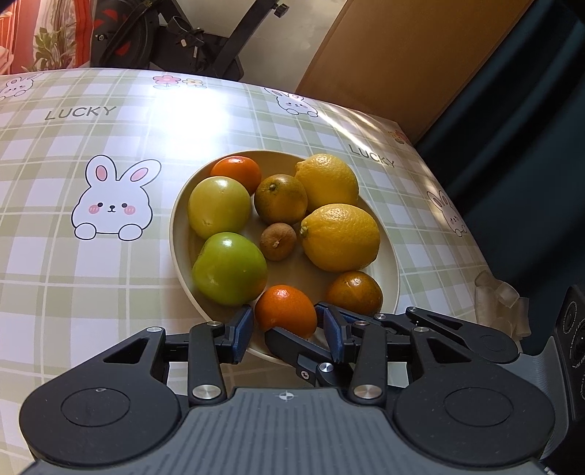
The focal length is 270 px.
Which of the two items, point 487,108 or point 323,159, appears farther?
point 487,108

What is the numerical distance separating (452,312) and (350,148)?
264 millimetres

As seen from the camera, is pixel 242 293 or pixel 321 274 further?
pixel 321 274

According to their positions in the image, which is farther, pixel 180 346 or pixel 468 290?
pixel 468 290

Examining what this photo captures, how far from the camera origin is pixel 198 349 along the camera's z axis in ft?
0.269

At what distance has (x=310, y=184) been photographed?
0.224 m

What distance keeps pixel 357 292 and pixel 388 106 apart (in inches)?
21.08

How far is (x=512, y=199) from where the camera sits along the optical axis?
36.2 centimetres

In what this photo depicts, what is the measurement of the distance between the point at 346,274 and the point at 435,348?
0.370 ft

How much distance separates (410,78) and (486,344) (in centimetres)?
56.1

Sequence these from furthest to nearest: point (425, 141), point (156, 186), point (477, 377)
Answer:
point (425, 141), point (156, 186), point (477, 377)

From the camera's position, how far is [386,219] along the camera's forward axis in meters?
0.312

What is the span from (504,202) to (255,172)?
0.452m

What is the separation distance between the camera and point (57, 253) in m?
0.146

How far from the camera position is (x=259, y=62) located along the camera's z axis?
41.05 inches

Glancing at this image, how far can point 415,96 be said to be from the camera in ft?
1.625

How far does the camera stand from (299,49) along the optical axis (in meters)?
1.020

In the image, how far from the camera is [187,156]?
243 mm

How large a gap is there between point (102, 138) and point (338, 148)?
293 mm

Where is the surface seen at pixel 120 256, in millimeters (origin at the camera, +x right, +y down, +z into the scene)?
(-118, 7, 168)

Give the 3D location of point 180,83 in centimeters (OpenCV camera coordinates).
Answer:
(-14.9, -22.6, 30.9)

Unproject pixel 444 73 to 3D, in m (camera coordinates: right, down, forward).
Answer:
(0.338, -0.374, 0.428)

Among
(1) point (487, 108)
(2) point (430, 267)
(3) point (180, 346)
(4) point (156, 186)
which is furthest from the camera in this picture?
(1) point (487, 108)
